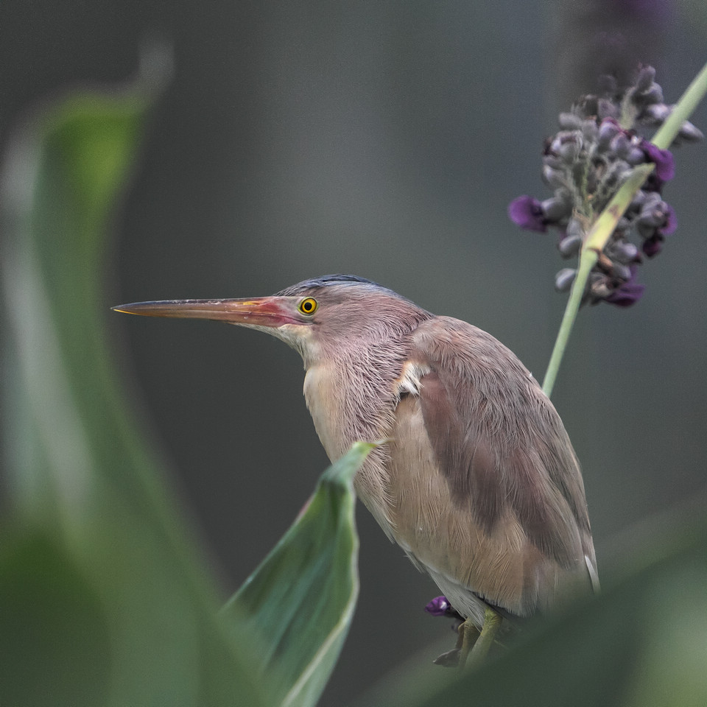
The bird at (437, 444) — depth?
Answer:
34.2 centimeters
what is distance of pixel (464, 547) to the camera
Answer:
34.7 centimeters
Give me the depth of the purple flower cluster at (596, 181).
Answer:
34.7 centimeters
Please tell me the depth of pixel (377, 336) as seen from the camera.
Answer:
35.3 centimeters
What distance separates pixel (560, 571) from the camera?
Answer:
35.4 centimeters
What's the as-the-crow-flies distance from the purple flower cluster at (596, 181) to the bird at (437, 444)?
Answer:
9.6 centimeters
How long would a straight line from pixel (560, 571) to pixel (473, 550) be?
Answer:
3.1 centimeters
depth from camera for pixel (473, 550)
Answer:
34.7 centimeters
